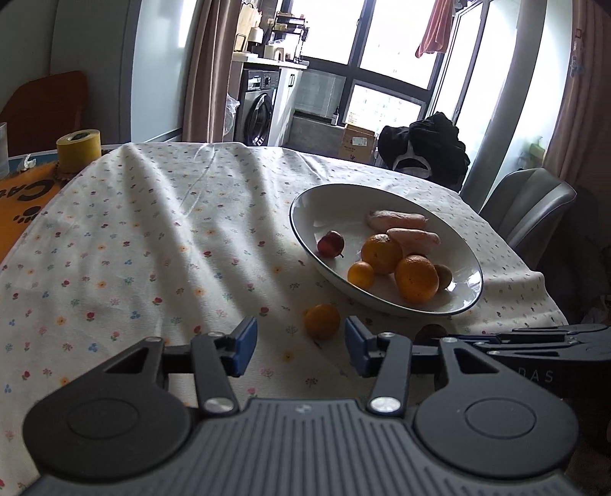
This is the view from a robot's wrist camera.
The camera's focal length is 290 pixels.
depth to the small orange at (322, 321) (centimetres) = 19
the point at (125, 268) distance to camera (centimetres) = 20
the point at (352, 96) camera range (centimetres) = 247
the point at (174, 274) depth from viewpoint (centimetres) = 21
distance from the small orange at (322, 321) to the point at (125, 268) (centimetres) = 17
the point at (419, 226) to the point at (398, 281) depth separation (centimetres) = 8
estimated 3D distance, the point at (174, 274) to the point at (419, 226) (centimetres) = 26
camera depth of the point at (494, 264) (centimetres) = 34
